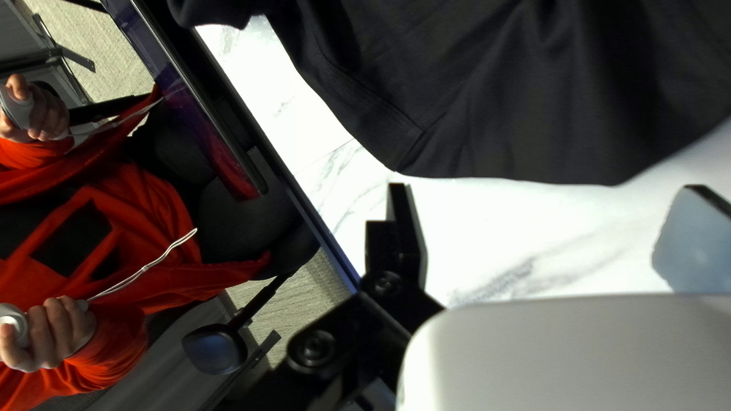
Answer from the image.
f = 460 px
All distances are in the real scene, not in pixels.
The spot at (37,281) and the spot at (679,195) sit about 94 centimetres from each other.
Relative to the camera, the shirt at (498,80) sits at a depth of 24 centimetres.
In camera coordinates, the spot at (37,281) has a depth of 79 centimetres.
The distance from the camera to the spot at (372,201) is 33 centimetres.
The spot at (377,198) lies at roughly 33 centimetres from the camera.
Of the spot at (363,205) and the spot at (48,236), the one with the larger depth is the spot at (48,236).
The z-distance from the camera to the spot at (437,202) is 31 centimetres.
